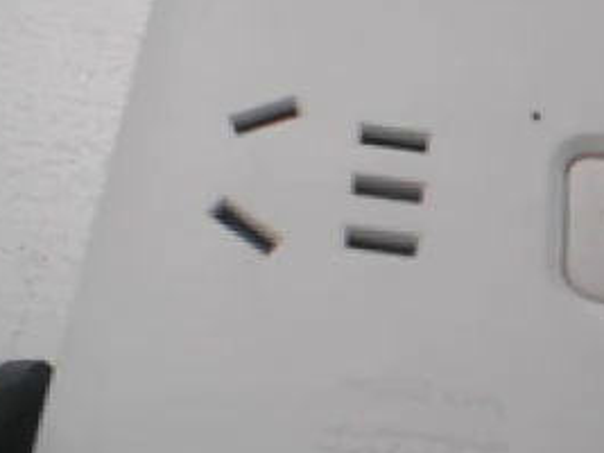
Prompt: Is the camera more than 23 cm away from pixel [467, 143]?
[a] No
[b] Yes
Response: a

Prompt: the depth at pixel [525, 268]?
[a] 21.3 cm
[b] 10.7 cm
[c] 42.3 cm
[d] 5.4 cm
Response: b

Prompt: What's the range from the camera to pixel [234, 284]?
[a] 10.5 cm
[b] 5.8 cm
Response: a

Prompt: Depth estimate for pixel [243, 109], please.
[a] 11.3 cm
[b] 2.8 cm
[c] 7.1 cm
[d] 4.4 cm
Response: a

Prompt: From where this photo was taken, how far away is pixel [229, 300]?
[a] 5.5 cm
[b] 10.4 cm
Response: b

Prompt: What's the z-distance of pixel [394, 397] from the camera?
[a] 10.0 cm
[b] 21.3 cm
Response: a

